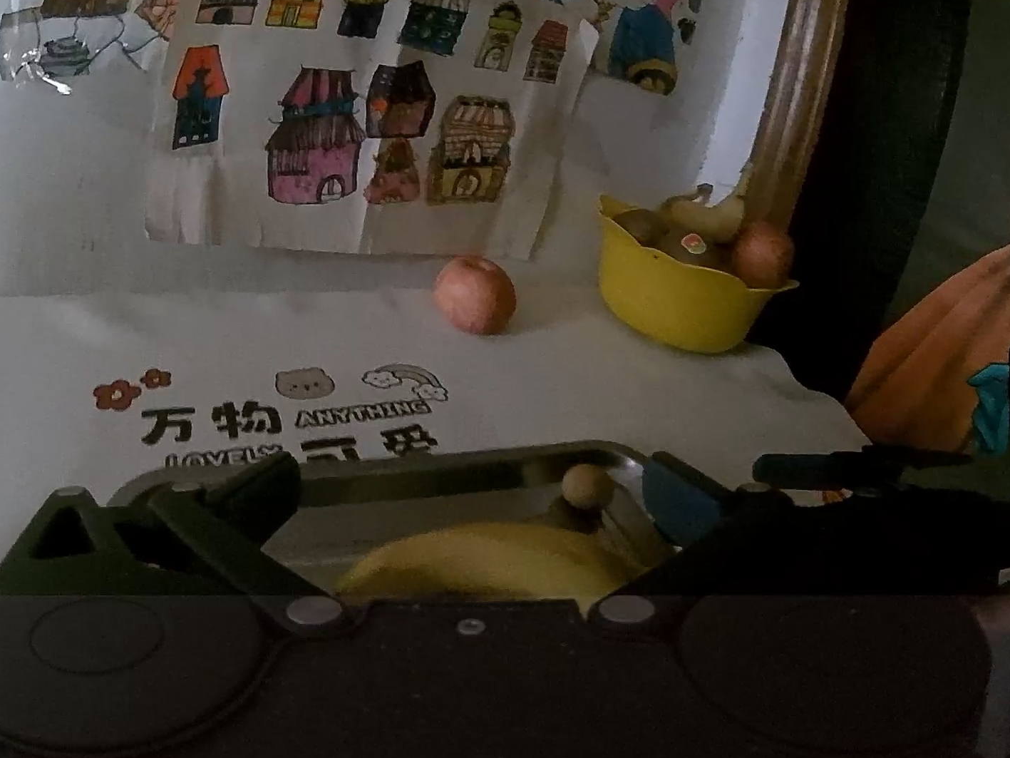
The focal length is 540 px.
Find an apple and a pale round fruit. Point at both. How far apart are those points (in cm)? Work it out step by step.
Apple: pixel (475, 295), depth ≈ 43.2 cm
Pale round fruit: pixel (586, 485), depth ≈ 28.4 cm
Difference across the image ≈ 12.8 cm
Depth difference = 43.2 − 28.4 = 14.8 cm
Total distance = √(difference across the image² + depth difference²) = √(12.8² + 14.8²) = 19.6 cm
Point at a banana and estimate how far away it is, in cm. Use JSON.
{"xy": [479, 559], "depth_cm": 19.7}
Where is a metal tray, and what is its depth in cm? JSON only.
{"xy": [356, 508], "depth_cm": 25.8}
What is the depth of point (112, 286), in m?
0.370
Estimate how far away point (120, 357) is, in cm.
31.0
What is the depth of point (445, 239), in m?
0.498
